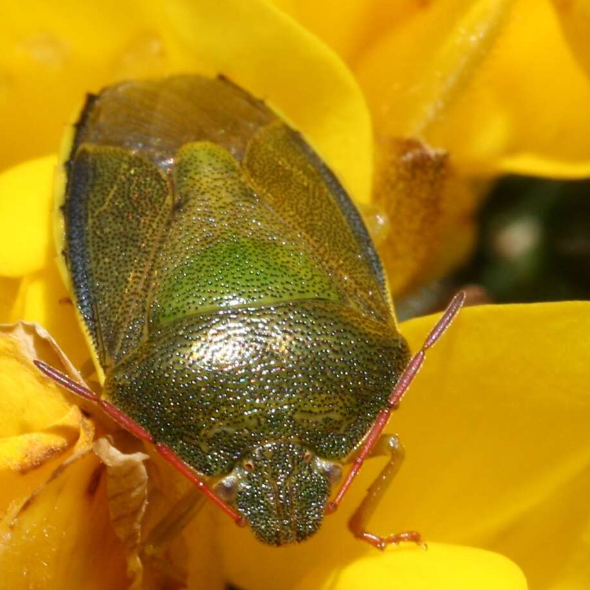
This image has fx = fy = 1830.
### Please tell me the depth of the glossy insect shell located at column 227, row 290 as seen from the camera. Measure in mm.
Somewhere near 41 millimeters.

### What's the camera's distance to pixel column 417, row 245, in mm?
It's about 44 millimeters away.

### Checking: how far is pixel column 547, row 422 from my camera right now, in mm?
Looks like 38 millimeters.

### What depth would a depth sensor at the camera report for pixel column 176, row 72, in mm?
Pixel column 176, row 72 sits about 45 millimeters away.

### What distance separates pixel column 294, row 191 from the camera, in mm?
44 millimeters or so.

